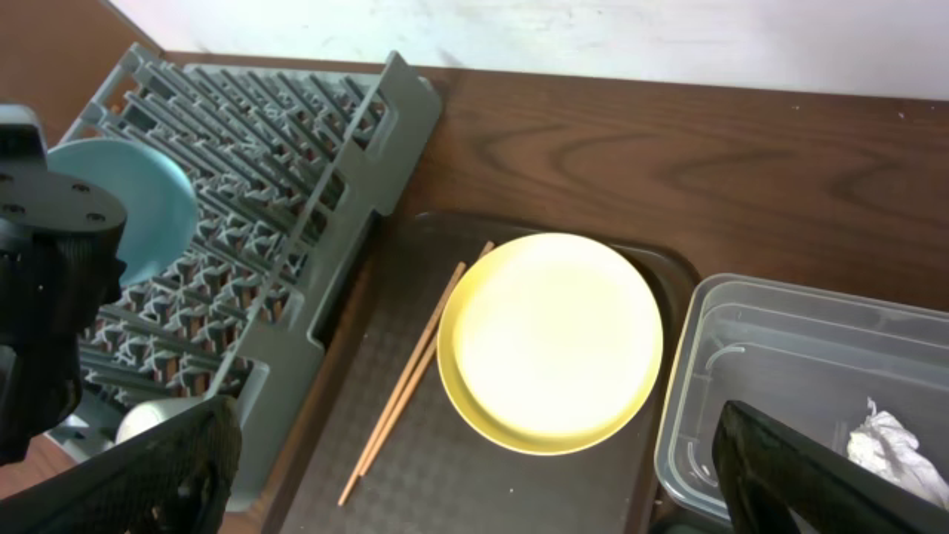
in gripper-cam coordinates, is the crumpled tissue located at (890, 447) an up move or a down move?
down
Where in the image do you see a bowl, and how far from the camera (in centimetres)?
(141, 209), 36.2cm
